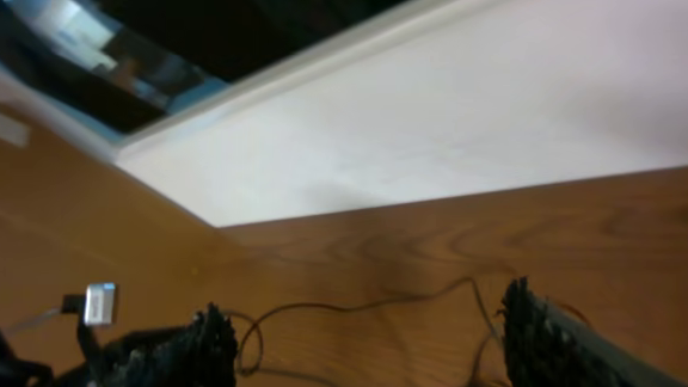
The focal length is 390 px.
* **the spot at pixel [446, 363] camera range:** 0.60 m.
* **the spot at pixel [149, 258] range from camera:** 1.08 m.
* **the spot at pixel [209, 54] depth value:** 0.72 m.
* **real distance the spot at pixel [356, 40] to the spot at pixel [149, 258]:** 0.87 m.
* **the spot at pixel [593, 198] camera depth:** 0.60 m.
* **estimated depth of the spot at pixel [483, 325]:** 0.60 m.
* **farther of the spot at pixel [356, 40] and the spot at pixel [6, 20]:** The spot at pixel [6, 20].
